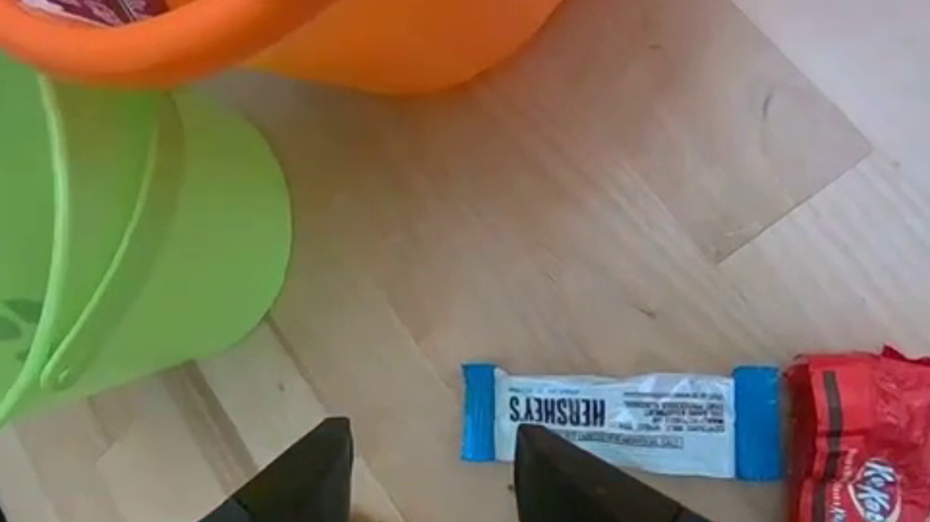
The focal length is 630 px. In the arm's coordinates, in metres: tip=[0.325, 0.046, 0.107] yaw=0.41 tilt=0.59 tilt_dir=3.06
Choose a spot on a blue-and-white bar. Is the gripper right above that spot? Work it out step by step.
Blue-and-white bar: at (619, 414)
Spot straight below the gripper: (580, 373)
Offset right in the image ≈ 0.013 m
Offset up in the image ≈ -0.011 m
Image right, in the arm's axes = (cos(yaw), sin(yaw)) = (cos(0.41), sin(0.41)) = (0.917, 0.399)
Image up, in the arm's axes = (-sin(yaw), cos(yaw)) = (-0.399, 0.917)
Move = offset right × image right + offset up × image up = 0.013 × (0.917, 0.399) + (-0.011) × (-0.399, 0.917) = (0.016, -0.005) m
Goal = tip + move = (0.325, 0.046) + (0.016, -0.005) = (0.341, 0.041) m
Distance to move = √(0.016² + (-0.005)²) = 0.017 m
Lined up (within 0.02 m)? 0.017 < 0.02, so yes
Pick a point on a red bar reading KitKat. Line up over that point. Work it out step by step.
Red bar reading KitKat: at (863, 466)
Spot straight below the gripper: (580, 373)
Offset right in the image ≈ 0.073 m
Offset up in the image ≈ -0.018 m
Image right, in the arm's axes = (cos(yaw), sin(yaw)) = (cos(0.41), sin(0.41)) = (0.917, 0.399)
Image up, in the arm's axes = (-sin(yaw), cos(yaw)) = (-0.399, 0.917)
Move = offset right × image right + offset up × image up = 0.073 × (0.917, 0.399) + (-0.018) × (-0.399, 0.917) = (0.074, 0.013) m
Goal = tip + move = (0.325, 0.046) + (0.074, 0.013) = (0.399, 0.059) m
Distance to move = √(0.074² + 0.013²) = 0.075 m
Already lined up (within 0.02 m)? 0.075 ≥ 0.02, so no
